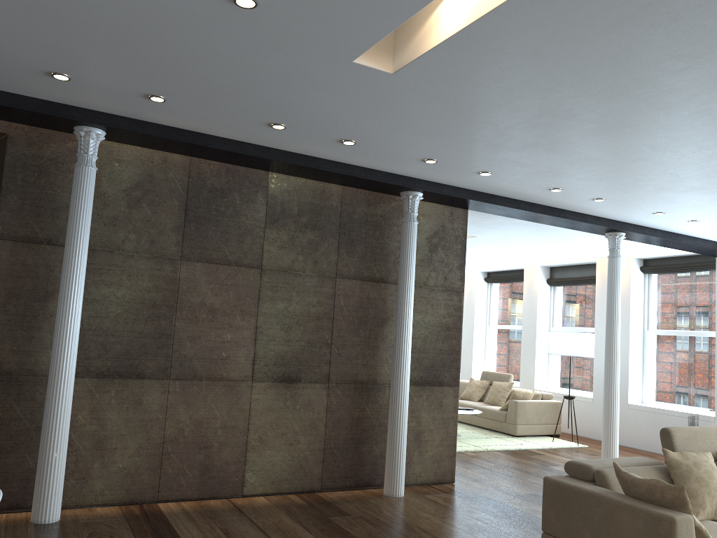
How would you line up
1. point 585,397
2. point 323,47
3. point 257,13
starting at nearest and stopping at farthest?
1. point 257,13
2. point 323,47
3. point 585,397

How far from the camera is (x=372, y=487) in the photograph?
6.01m

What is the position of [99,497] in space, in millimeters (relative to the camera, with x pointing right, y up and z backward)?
(-2031, -1784, -4861)

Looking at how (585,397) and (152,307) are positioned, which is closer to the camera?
(152,307)

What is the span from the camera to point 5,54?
3718 mm

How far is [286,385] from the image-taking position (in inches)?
222

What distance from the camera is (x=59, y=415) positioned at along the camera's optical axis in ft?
14.7

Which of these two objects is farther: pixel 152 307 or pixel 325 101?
pixel 152 307

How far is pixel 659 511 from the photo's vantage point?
3566mm

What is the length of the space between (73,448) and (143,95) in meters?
2.73

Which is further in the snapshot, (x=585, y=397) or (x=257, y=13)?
(x=585, y=397)

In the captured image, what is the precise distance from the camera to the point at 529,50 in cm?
321

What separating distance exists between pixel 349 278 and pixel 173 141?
2.09m

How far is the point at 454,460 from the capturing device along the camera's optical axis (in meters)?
6.48

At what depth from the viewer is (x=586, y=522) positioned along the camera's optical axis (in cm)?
395

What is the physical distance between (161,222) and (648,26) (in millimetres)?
3863

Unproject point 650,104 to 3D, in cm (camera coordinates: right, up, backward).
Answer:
(179, 101, -381)

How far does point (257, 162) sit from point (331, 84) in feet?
5.58

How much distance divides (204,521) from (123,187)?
271 cm

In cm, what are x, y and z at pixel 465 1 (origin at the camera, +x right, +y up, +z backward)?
(52, 131, -304)

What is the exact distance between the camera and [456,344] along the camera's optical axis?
6.59 metres

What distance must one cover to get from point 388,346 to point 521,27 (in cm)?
376

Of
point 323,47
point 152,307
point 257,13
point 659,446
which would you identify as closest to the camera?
point 257,13
